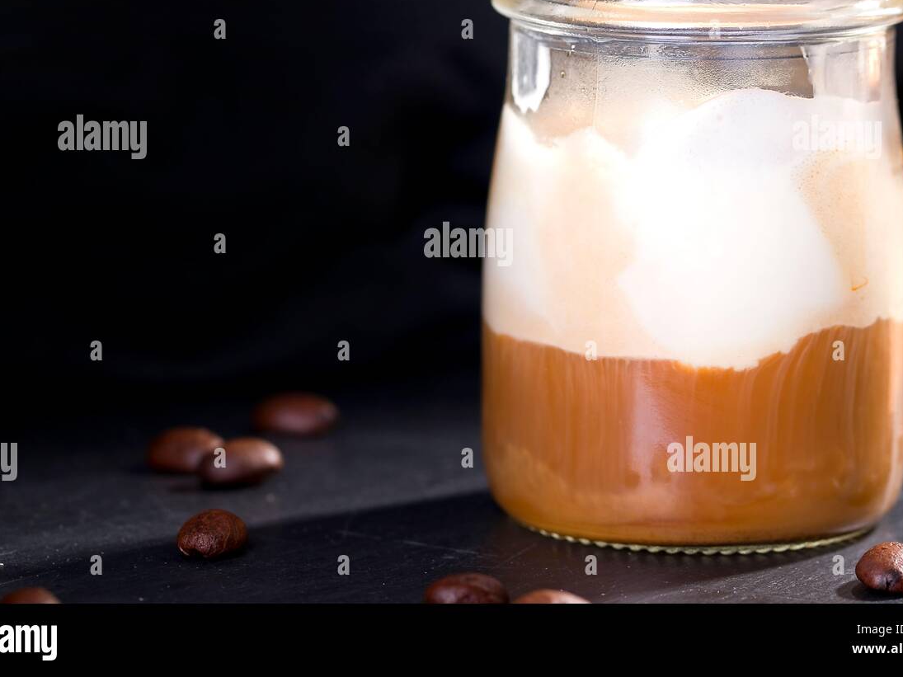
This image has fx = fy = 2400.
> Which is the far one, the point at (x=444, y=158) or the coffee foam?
the point at (x=444, y=158)
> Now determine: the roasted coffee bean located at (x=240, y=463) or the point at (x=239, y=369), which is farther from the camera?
the point at (x=239, y=369)
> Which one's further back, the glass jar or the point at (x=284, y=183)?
the point at (x=284, y=183)
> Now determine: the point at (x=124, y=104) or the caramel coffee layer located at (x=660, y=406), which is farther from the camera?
the point at (x=124, y=104)
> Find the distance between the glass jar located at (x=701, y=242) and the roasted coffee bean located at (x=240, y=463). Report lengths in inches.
about 3.3 inches
